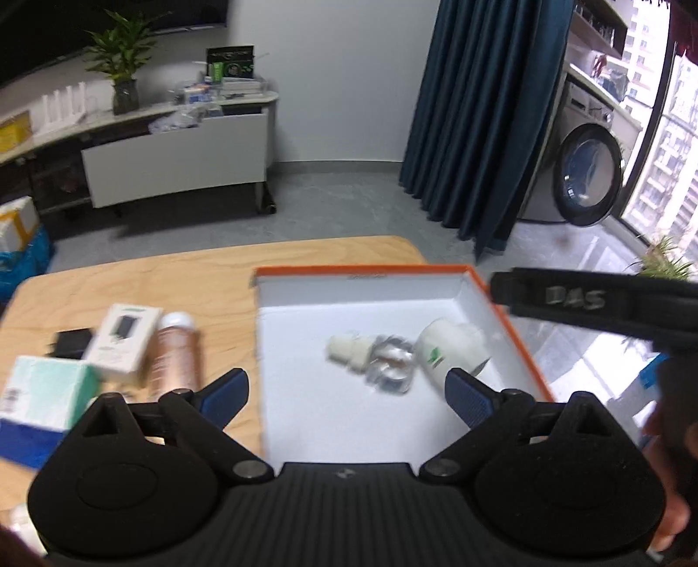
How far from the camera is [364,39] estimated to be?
1.091 metres

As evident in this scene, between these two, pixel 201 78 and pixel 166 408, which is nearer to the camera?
pixel 166 408

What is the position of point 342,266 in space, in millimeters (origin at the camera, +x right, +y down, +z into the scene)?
(-5, -30, 309)

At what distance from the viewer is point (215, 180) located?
0.937 m

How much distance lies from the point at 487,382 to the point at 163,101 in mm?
1367

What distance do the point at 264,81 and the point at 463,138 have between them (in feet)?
2.704

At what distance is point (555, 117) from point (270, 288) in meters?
1.575

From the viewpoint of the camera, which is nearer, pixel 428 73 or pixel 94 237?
pixel 94 237

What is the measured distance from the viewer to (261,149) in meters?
0.921

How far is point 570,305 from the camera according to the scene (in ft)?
0.307

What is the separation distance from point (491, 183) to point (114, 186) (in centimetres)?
130.6

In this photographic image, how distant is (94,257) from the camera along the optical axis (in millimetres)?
894

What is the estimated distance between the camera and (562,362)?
85.9 centimetres

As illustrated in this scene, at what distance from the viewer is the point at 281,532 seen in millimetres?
43

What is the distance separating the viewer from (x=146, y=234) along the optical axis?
40.12 inches

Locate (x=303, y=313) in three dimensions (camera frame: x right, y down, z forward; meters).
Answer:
(-0.044, 0.015, 0.320)

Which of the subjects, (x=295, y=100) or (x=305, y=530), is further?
(x=295, y=100)
